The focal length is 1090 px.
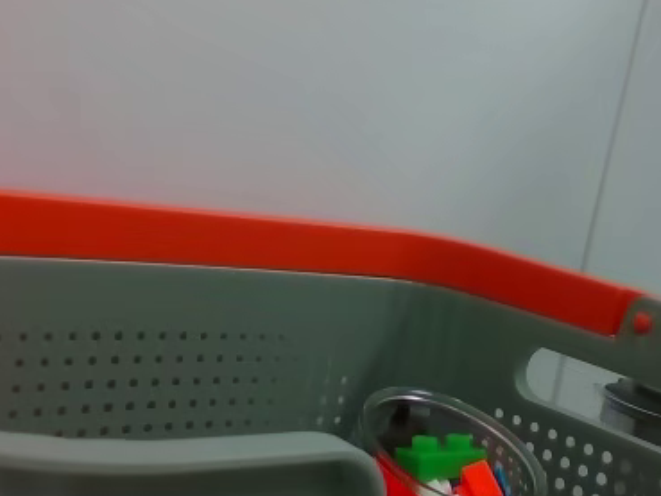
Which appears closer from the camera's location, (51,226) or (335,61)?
(51,226)

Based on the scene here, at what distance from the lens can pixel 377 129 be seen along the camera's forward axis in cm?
53.8

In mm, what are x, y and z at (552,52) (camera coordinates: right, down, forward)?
(125, -110, 613)

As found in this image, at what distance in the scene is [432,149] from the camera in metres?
0.567

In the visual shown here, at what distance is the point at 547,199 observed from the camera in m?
0.643

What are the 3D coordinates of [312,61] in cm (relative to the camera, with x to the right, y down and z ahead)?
(-0.8, -8.5, 50.2)

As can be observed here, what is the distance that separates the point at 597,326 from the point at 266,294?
149mm

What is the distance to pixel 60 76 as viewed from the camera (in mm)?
426

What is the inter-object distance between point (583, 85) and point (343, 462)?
49.8 cm

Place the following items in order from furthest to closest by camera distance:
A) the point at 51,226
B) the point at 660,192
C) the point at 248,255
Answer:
1. the point at 660,192
2. the point at 248,255
3. the point at 51,226

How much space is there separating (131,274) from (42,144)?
0.060 metres

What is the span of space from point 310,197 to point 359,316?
0.200 feet

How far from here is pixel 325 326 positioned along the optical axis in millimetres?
511

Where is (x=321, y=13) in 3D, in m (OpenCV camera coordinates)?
(-0.004, -0.105, 0.498)

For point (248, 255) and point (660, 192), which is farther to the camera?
point (660, 192)

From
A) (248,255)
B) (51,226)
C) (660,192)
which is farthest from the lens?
(660,192)

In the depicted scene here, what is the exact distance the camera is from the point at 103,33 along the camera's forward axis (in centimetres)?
43.2

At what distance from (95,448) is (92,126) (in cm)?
29.4

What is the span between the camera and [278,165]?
1.648 ft

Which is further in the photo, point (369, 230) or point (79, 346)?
point (369, 230)

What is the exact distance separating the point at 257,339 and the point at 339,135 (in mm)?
107

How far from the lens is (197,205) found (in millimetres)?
478

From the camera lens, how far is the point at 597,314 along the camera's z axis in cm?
48.4
